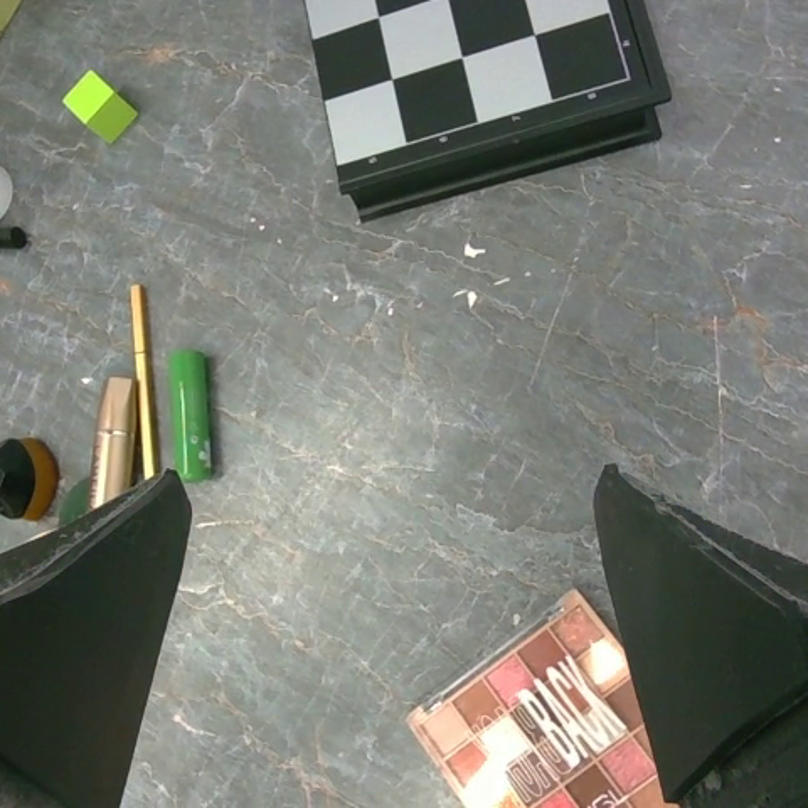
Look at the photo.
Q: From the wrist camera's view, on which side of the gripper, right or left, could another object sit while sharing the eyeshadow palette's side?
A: right
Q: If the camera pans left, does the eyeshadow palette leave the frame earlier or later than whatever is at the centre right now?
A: earlier
